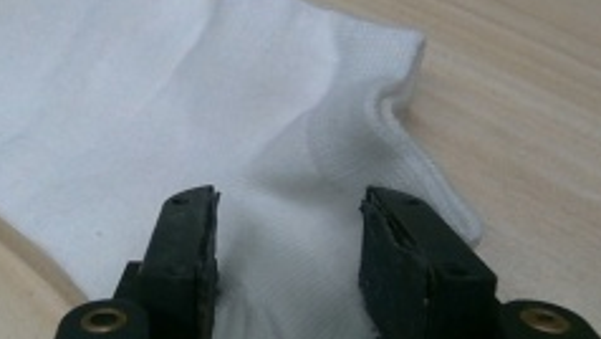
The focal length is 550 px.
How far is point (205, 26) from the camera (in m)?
0.140
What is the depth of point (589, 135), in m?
0.122
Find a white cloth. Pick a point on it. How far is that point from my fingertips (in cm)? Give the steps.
Where the fingertips would meet: at (284, 229), depth ≈ 11.2 cm
White cloth: at (117, 89), depth ≈ 13.4 cm
Forward = object depth − fingertip depth = 13.4 − 11.2 = 2.2 cm
Right of the fingertips ≈ -3.9 cm
Down from the fingertips ≈ -3.3 cm
Total distance = √(forward² + right² + down²) = √(2.2² + (-3.9)² + (-3.3)²) = 5.6 cm
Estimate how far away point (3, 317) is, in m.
0.121
